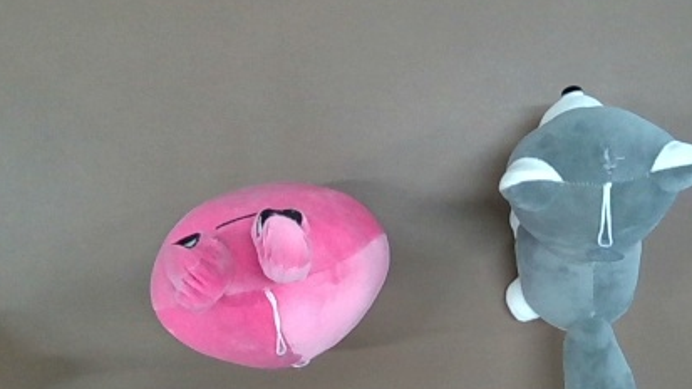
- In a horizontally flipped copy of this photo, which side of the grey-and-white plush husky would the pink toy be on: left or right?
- right
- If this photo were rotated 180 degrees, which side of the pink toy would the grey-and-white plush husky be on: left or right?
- left
